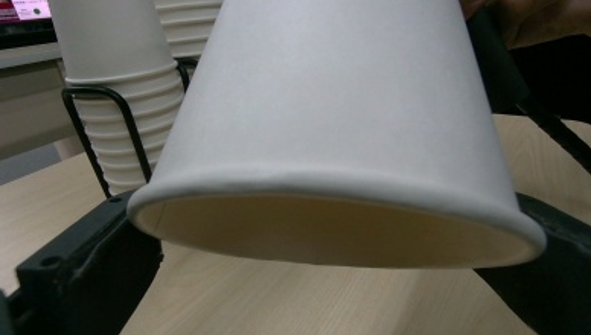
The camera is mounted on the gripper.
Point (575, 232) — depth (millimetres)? Close to 66 mm.
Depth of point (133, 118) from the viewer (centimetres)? I'd estimate 24.9 cm.
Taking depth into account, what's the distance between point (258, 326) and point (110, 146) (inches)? Approximately 7.2 in.
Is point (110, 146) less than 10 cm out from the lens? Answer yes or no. no
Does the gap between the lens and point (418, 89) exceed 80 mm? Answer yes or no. no
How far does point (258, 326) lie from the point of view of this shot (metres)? Estimated at 0.198 m.
